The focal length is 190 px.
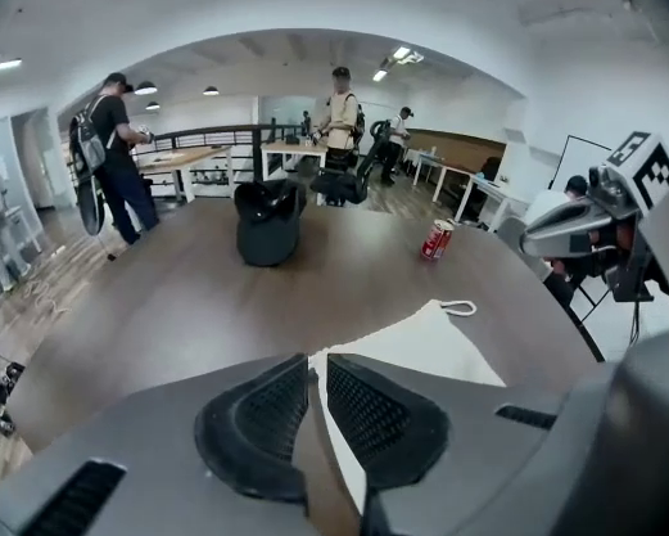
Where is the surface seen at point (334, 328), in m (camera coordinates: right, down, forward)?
(0.001, 0.090, 0.281)

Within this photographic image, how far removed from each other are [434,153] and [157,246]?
18.828ft

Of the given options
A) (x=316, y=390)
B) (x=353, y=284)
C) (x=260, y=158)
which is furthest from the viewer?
(x=260, y=158)

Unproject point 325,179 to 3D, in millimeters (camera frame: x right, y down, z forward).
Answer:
(-82, -886, 1818)

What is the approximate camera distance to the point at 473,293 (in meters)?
0.378

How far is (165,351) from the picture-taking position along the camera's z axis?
7.90 inches

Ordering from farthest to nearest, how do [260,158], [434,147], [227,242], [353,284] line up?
1. [434,147]
2. [260,158]
3. [227,242]
4. [353,284]

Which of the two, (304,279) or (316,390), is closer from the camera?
(316,390)

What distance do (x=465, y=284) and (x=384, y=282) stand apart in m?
0.201

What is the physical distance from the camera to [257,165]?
2210 mm

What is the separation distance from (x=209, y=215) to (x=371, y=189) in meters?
3.373

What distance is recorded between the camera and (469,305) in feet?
1.141

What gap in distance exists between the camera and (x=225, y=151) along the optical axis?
1784 millimetres

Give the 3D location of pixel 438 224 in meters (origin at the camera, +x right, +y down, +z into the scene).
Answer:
(0.245, -0.100, 0.423)

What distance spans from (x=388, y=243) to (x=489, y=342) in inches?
12.27

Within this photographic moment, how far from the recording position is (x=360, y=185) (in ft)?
5.763

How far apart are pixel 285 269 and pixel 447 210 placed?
12.002 feet

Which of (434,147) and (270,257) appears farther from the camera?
(434,147)

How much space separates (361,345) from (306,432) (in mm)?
124

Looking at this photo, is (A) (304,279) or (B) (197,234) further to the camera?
(B) (197,234)

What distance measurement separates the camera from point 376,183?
12.622ft

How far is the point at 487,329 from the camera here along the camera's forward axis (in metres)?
0.304

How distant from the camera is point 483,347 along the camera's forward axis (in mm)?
275
